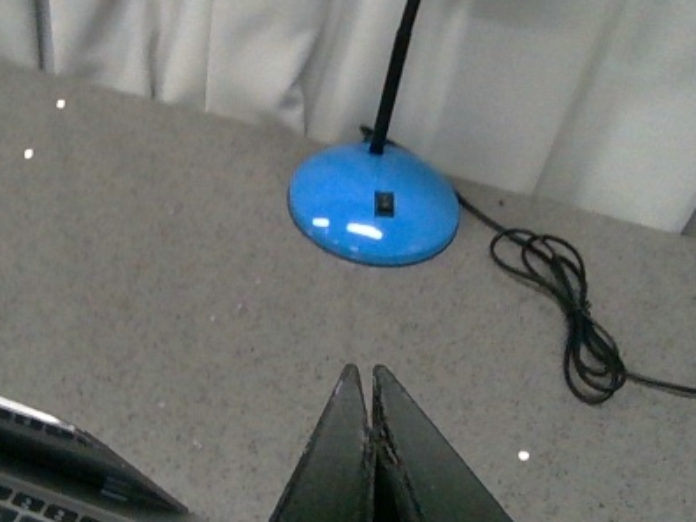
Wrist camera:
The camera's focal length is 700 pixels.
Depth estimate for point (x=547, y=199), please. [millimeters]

That's 629 millimeters.

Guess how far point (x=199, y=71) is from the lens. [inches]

Close to 25.0 inches.

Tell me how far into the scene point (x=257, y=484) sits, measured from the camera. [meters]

Looks like 0.392 meters.

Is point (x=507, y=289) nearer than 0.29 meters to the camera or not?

No.

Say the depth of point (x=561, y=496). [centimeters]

Roughly 42.0 centimeters.

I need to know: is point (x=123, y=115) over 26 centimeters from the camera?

Yes.

